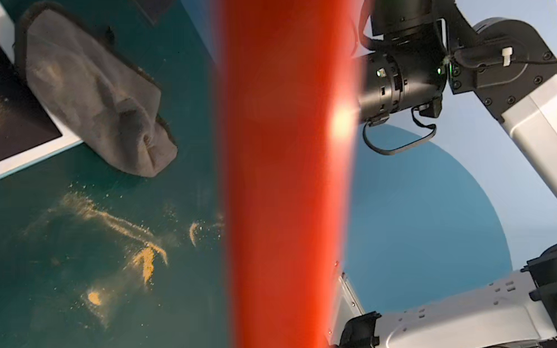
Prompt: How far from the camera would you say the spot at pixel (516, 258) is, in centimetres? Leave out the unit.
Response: 70.6

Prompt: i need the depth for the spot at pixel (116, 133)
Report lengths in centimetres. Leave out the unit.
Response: 40.9

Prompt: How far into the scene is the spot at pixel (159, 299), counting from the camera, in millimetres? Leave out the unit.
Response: 392

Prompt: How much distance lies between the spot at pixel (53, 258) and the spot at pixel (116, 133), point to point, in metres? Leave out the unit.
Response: 0.143

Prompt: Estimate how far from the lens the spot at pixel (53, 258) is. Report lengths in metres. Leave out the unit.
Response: 0.318

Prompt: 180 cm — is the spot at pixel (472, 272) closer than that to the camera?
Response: yep

